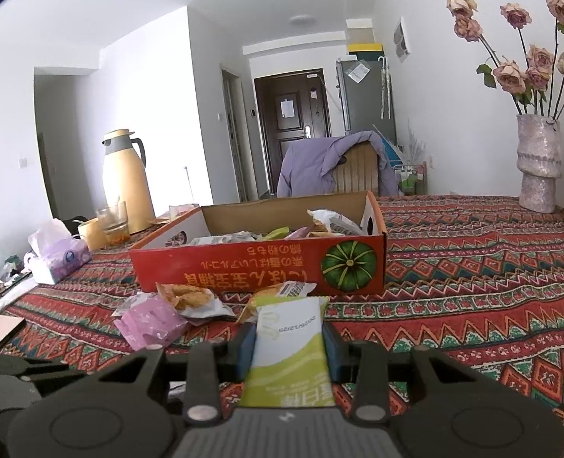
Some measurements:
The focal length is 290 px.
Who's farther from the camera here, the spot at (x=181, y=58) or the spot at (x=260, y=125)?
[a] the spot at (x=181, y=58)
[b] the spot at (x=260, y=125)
b

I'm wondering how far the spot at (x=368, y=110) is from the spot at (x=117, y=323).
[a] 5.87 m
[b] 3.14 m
b

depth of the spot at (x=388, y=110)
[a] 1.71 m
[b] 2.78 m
b

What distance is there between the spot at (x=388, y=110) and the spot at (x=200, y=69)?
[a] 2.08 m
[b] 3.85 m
a

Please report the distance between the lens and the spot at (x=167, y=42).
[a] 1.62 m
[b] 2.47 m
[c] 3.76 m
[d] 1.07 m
b

